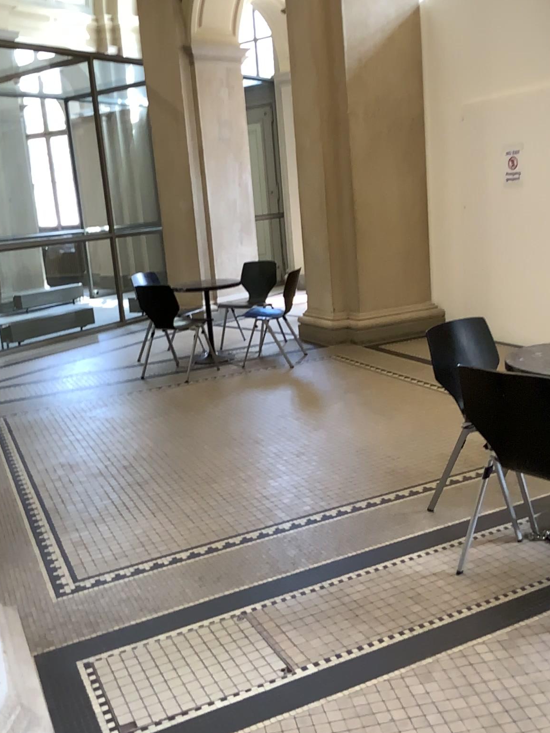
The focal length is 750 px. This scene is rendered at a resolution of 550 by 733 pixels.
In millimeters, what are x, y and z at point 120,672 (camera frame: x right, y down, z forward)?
(-487, 960, 2399)

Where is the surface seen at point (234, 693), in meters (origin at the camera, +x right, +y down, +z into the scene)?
(-0.12, 0.96, 2.26)

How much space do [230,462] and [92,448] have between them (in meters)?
0.97

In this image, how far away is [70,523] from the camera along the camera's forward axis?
3.55 meters

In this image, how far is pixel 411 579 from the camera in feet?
9.24

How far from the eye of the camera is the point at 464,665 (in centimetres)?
232

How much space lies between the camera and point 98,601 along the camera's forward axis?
285cm

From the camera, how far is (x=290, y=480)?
153 inches

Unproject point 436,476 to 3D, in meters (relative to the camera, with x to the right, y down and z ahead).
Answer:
(0.80, 0.55, 3.78)

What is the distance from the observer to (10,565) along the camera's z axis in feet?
10.3

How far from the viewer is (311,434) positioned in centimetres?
456

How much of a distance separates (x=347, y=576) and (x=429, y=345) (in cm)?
110

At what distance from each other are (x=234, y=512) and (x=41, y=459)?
1.50 metres

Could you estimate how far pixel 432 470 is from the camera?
391cm

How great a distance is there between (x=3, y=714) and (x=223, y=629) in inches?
36.1

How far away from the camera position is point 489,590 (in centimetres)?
271
